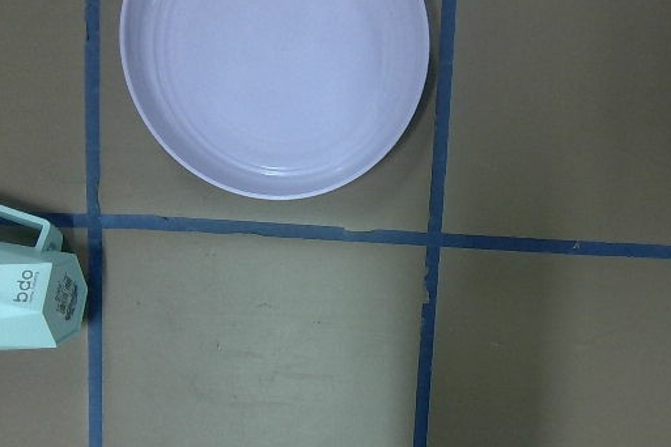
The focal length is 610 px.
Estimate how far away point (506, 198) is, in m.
0.439
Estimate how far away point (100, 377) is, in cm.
45.7
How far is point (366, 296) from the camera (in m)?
0.449
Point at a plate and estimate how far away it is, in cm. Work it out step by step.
Location: (279, 84)
Endpoints: (128, 87), (423, 87)
Apparent span = 423 − 128 = 295 px
Physical span ≈ 19.4 cm
Depth = focal length × physical span ÷ apparent span = 610 × 19.4 ÷ 295 = 40.1 cm
